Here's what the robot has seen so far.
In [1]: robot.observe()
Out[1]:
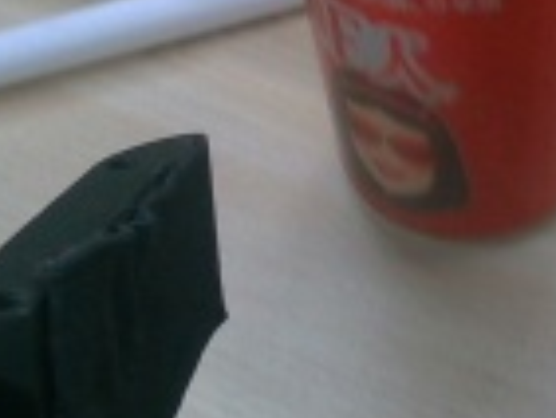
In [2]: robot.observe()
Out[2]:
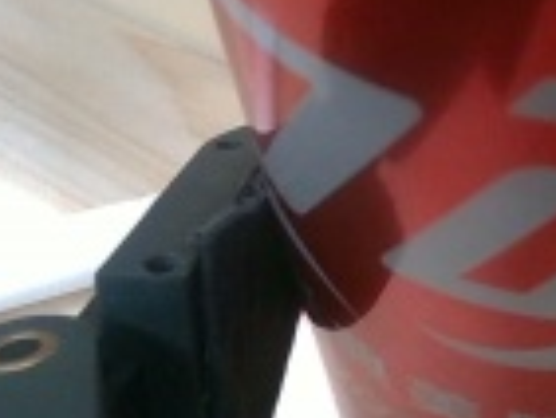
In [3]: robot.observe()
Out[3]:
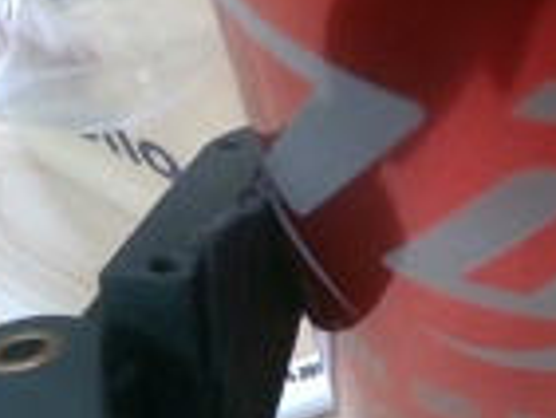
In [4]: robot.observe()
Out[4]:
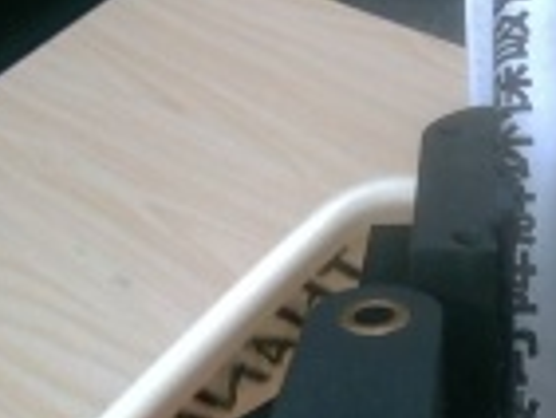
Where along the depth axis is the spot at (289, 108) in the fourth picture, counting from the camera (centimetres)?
Approximately 46.4 cm.

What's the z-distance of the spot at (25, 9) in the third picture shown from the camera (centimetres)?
Approximately 21.1 cm.

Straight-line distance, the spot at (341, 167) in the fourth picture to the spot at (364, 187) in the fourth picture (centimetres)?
Approximately 21.8 cm.

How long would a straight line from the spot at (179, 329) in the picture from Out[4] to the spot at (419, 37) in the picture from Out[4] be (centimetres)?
Approximately 20.7 cm.

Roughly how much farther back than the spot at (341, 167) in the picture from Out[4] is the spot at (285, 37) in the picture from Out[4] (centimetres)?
Approximately 7.7 cm.

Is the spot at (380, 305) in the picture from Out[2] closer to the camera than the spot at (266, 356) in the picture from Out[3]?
Yes.

